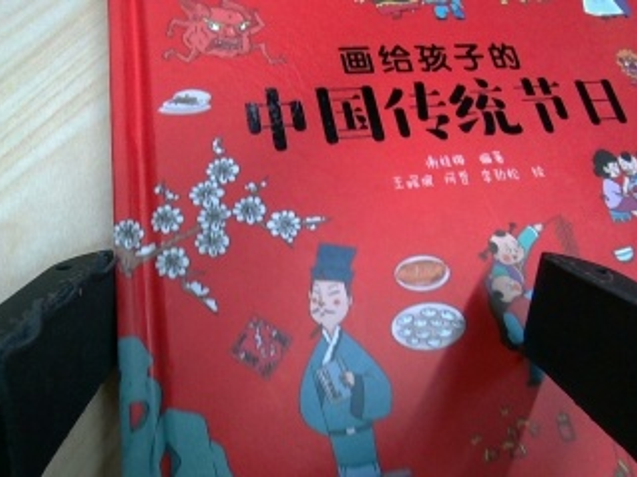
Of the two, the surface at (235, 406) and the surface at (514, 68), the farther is the surface at (514, 68).
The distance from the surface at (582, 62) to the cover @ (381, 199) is 7.8 centimeters.
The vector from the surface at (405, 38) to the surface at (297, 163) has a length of 4.9 centimeters.
